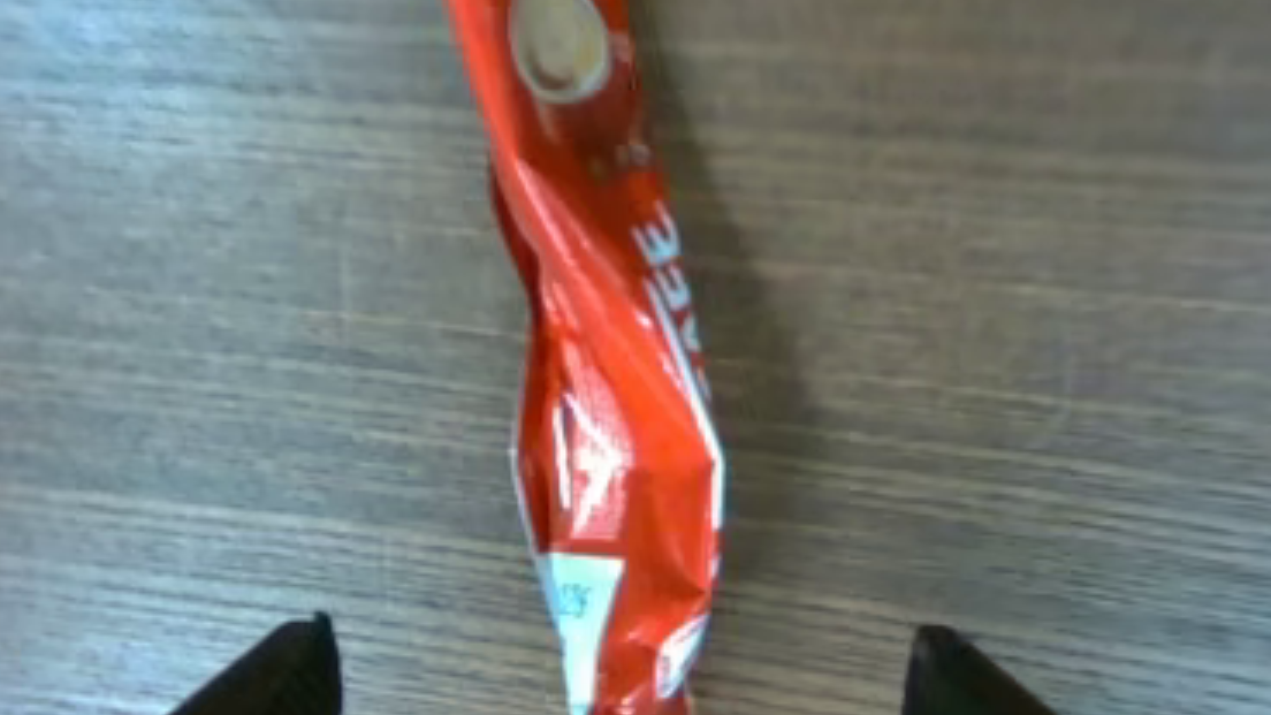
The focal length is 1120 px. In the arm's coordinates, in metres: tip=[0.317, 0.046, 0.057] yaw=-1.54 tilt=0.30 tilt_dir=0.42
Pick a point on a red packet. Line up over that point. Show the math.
Red packet: at (616, 447)
Where the gripper would land: (652, 529)
Gap right in the picture ≈ -0.004 m
Gap up in the picture ≈ 0.009 m
Picture right, in the arm's axes = (cos(yaw), sin(yaw)) = (cos(-1.54), sin(-1.54)) = (0.031, -1.000)
Picture up, in the arm's axes = (-sin(yaw), cos(yaw)) = (1.000, 0.031)
Move = gap right × picture right + gap up × picture up = -0.004 × (0.031, -1.000) + 0.009 × (1.000, 0.031) = (0.009, 0.004) m
Goal = tip + move = (0.317, 0.046) + (0.009, 0.004) = (0.326, 0.050) m
Distance to move = √(0.009² + 0.004²) = 0.010 m
Lined up before the move (within 0.02 m)? 0.010 < 0.02, so yes
